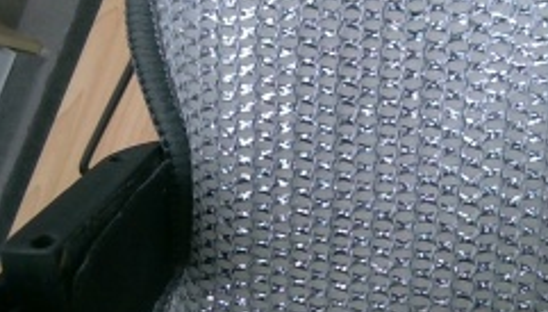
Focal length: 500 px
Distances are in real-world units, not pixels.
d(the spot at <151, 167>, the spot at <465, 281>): 5.4 cm
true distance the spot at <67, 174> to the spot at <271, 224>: 36.8 cm
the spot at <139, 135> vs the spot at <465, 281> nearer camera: The spot at <465, 281>
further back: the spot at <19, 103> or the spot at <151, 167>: The spot at <19, 103>
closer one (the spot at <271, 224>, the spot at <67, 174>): The spot at <271, 224>
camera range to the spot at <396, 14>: 7.4 cm
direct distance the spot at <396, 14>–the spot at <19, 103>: 146.4 cm
